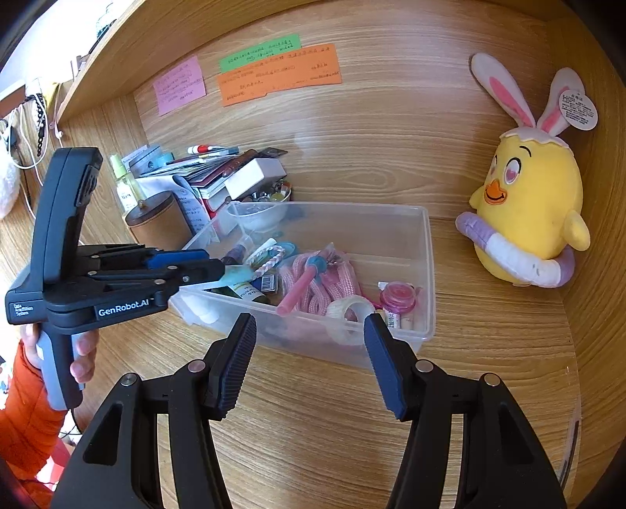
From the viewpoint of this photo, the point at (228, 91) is 0.319 m away.
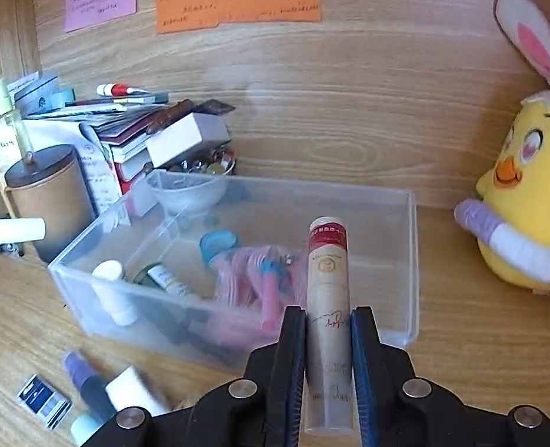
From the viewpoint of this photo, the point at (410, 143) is 0.373 m away.
